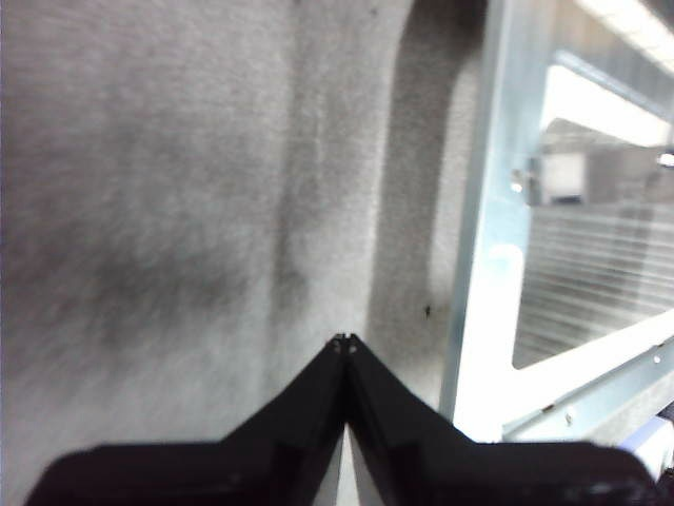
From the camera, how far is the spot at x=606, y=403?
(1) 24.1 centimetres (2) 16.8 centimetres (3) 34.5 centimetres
(1)
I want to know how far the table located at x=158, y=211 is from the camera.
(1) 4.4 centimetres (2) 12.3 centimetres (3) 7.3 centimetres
(2)
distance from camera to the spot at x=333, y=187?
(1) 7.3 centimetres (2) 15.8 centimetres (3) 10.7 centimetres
(2)
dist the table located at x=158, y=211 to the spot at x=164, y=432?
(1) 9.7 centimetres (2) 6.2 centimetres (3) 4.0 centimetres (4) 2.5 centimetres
(2)
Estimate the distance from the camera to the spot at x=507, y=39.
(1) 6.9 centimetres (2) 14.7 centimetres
(2)
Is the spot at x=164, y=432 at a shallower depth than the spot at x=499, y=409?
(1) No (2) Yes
(2)
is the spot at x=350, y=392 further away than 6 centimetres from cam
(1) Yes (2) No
(1)
